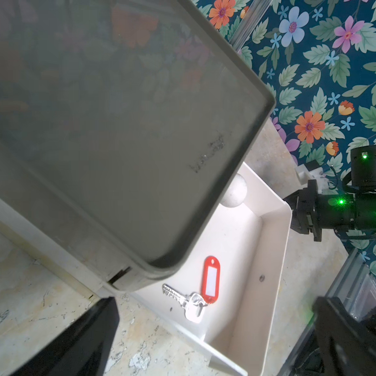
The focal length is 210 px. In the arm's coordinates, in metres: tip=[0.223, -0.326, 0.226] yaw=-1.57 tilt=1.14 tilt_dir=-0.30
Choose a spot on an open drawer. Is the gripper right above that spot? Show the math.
Open drawer: pixel (253, 234)
Going straight down, the gripper lands at: (217, 308)
Gap right in the picture ≈ 0.143 m
Gap up in the picture ≈ 0.107 m
Picture right, in the arm's axes = (cos(yaw), sin(yaw)) = (cos(-1.57), sin(-1.57)) = (0.001, -1.000)
Picture up, in the arm's axes = (-sin(yaw), cos(yaw)) = (1.000, 0.001)
Move = gap right × picture right + gap up × picture up = 0.143 × (0.001, -1.000) + 0.107 × (1.000, 0.001) = (0.107, -0.143) m
New position = tip + move = (0.223, -0.326) + (0.107, -0.143) = (0.330, -0.469) m
Distance to move = √(0.107² + (-0.143)²) = 0.179 m
Lined up (within 0.02 m)? 0.179 ≥ 0.02, so no
